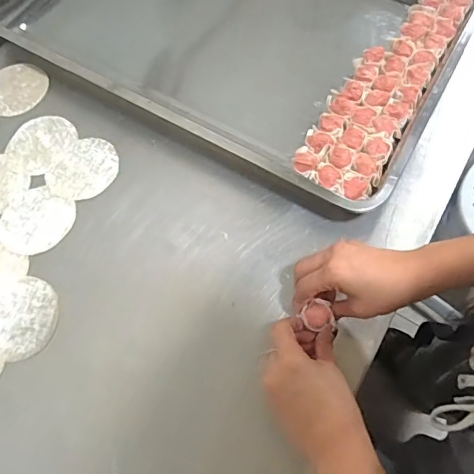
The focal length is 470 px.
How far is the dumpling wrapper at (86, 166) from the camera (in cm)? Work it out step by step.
Edges: (106, 141), (57, 196)
Actual size ≈ 8.7 cm
Size in the image = sqrt((106 - 57)^2 + (196 - 141)^2) = 74 px
Distance from the camera = focal length * actual size / size in the image = 470 * 8.7 / 74 = 55.3 cm
